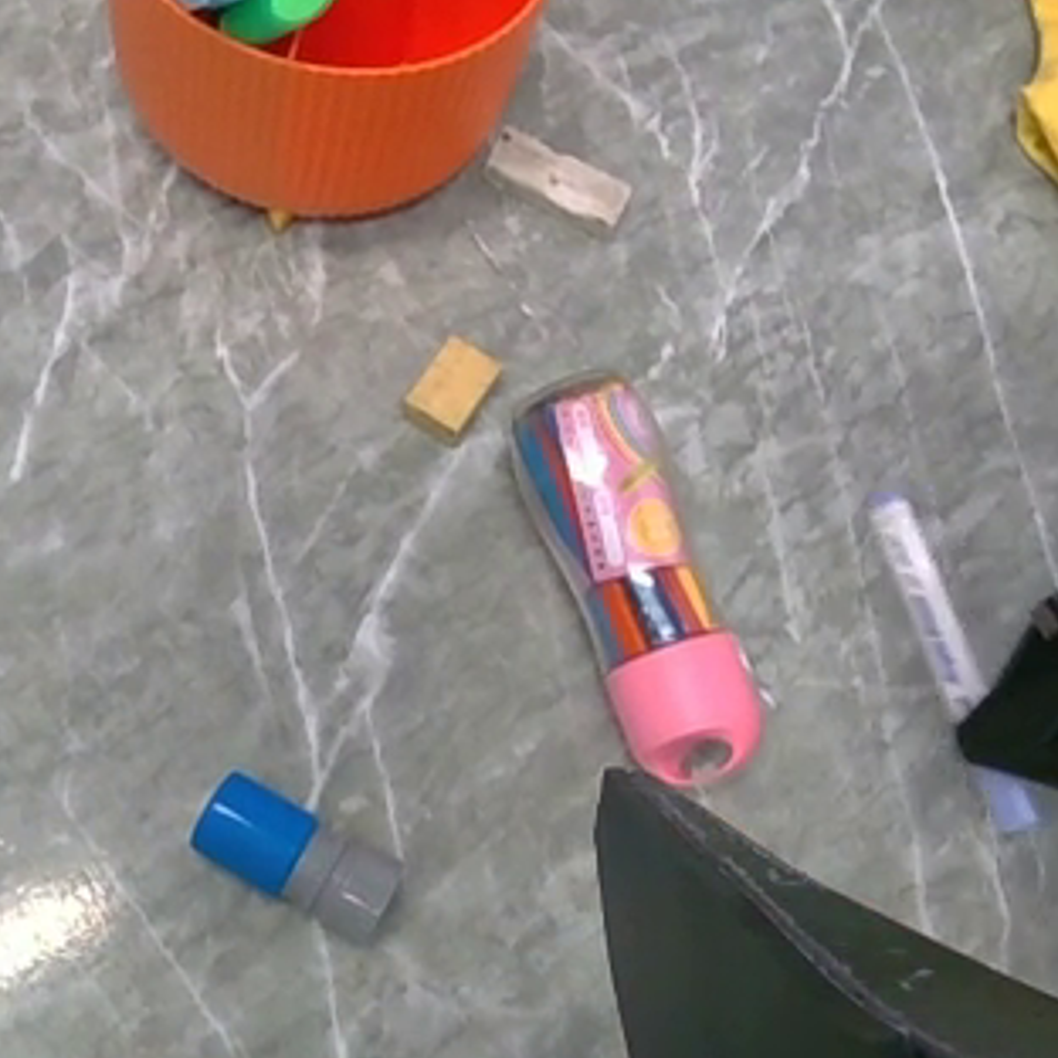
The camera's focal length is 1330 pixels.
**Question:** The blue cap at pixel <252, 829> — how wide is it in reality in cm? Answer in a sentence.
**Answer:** The blue cap at pixel <252, 829> measures 3.0 cm across.

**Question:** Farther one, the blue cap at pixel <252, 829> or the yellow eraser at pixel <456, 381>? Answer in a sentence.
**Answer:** Between the blue cap at pixel <252, 829> and the yellow eraser at pixel <456, 381>, the object deeper in the scene is the yellow eraser.

